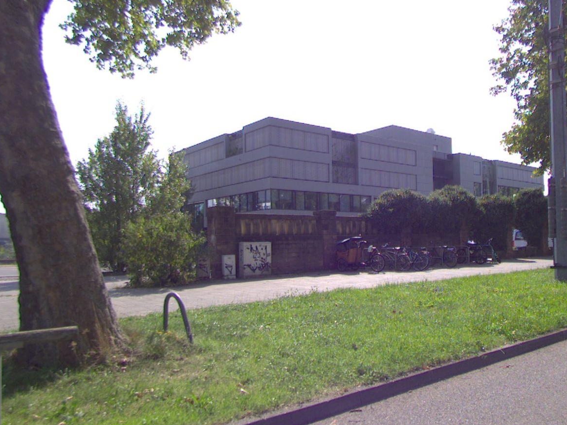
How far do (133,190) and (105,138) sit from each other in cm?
308

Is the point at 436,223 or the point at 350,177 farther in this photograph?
the point at 350,177

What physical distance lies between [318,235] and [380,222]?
12.0 feet

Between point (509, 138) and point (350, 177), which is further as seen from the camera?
point (350, 177)

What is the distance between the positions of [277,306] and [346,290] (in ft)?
8.29

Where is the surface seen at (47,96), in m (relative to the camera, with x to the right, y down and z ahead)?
(-2.46, -1.18, 5.47)

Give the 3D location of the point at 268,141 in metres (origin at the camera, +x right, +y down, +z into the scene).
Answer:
(-1.74, -8.25, 59.92)

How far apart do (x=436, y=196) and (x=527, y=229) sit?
10.8 meters

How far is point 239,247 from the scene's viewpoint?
17174 mm

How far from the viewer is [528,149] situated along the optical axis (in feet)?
61.0

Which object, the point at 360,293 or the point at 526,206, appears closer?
the point at 360,293

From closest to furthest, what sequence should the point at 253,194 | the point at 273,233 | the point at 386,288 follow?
1. the point at 386,288
2. the point at 273,233
3. the point at 253,194

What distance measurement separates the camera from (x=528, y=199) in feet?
99.5

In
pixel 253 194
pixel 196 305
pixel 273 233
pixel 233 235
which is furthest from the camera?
pixel 253 194

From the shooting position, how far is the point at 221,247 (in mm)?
16762

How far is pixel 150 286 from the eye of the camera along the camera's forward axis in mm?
14113

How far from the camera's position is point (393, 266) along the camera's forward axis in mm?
19173

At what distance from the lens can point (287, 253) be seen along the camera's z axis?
18.4 meters

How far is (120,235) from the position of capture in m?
15.0

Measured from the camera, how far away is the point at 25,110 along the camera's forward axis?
5.28 metres

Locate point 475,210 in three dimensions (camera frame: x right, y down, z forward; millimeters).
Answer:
(10458, -86, 25502)

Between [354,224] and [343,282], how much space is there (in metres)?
7.13

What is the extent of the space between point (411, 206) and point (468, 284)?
10.1 meters
